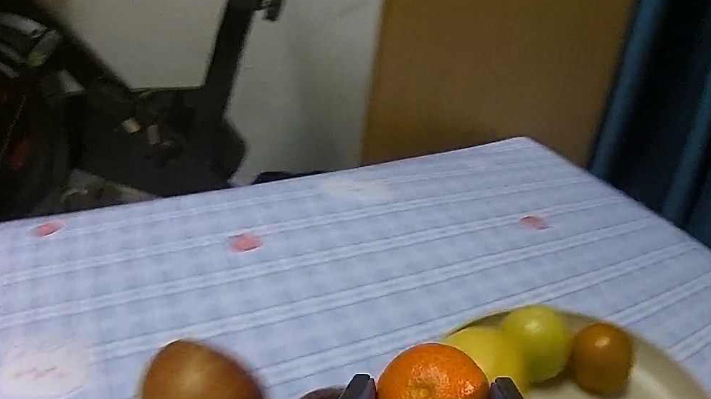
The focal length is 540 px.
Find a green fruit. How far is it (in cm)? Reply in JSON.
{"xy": [537, 328], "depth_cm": 29.9}
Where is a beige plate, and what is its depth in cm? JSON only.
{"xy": [660, 390], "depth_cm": 31.7}
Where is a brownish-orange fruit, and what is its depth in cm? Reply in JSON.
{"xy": [189, 380], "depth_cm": 21.1}
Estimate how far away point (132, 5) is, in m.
1.030
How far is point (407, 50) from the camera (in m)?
0.621
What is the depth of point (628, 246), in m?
0.494
